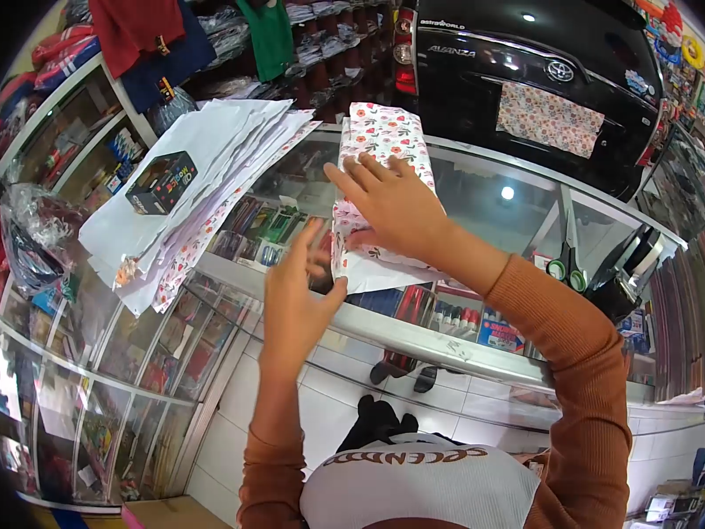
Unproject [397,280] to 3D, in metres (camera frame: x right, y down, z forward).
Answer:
(0.049, 0.017, 0.296)

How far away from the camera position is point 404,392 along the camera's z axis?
3.825ft

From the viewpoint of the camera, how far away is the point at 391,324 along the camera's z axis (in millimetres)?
281

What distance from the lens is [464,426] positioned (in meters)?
1.043

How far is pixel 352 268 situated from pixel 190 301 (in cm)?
119.0

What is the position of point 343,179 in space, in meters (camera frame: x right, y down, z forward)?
(-0.010, -0.090, 0.276)

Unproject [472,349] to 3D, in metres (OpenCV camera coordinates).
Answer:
(0.125, 0.089, 0.254)

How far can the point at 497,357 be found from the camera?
0.797ft

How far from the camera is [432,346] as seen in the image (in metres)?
0.264

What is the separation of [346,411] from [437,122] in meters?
2.005

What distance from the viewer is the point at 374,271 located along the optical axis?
314 mm

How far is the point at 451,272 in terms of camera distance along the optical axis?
244 millimetres

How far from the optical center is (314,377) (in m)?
1.279

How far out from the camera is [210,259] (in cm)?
36.9

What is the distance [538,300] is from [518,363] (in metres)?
0.078
